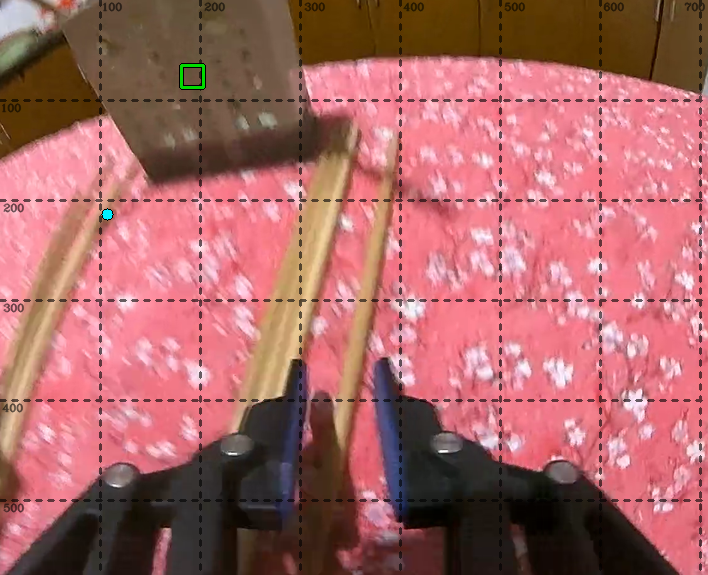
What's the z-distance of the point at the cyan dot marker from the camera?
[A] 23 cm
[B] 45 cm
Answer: [A]
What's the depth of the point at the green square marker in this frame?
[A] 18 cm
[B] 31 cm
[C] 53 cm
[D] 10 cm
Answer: [A]
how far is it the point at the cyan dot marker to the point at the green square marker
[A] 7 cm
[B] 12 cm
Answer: [B]
